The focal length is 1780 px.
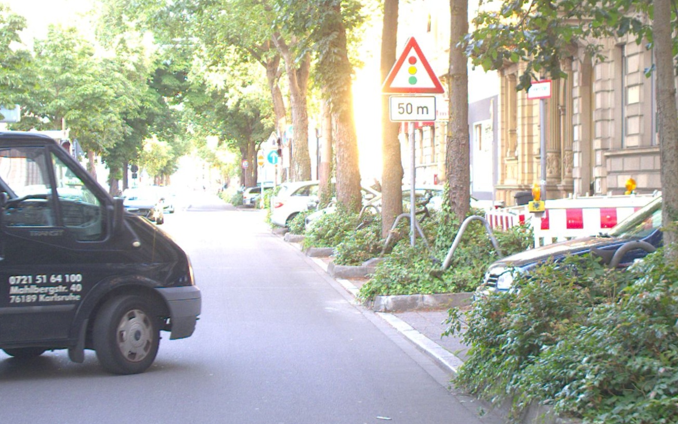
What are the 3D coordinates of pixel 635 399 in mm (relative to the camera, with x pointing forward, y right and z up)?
(10246, 1694, -1063)

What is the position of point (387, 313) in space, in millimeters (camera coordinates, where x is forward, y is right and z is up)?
(21349, 578, -1213)

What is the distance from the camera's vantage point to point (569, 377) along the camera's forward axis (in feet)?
35.1

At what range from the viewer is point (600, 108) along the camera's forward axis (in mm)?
40072

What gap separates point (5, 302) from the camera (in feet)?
44.1

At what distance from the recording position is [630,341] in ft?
34.8

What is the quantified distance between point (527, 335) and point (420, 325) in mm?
7772

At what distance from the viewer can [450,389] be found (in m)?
13.7

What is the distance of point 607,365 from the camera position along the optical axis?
34.3 feet

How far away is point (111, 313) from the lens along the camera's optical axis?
1428cm

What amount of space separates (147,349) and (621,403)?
4909mm

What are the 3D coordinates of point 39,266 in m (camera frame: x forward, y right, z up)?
(13.64, -2.30, -0.41)

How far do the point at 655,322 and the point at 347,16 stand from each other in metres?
25.7

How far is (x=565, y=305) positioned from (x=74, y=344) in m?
4.10

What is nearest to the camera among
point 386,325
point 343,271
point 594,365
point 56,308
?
point 594,365

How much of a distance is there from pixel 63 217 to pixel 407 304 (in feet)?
24.2

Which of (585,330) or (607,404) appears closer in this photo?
(607,404)

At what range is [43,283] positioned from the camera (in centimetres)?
1362

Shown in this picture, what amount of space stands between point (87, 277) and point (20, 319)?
68 centimetres

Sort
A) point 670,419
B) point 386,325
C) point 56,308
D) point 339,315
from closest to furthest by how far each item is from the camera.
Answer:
point 670,419 < point 56,308 < point 386,325 < point 339,315

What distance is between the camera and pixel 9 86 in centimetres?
4123

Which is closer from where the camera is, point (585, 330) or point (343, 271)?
point (585, 330)

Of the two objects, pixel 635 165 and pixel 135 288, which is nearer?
pixel 135 288
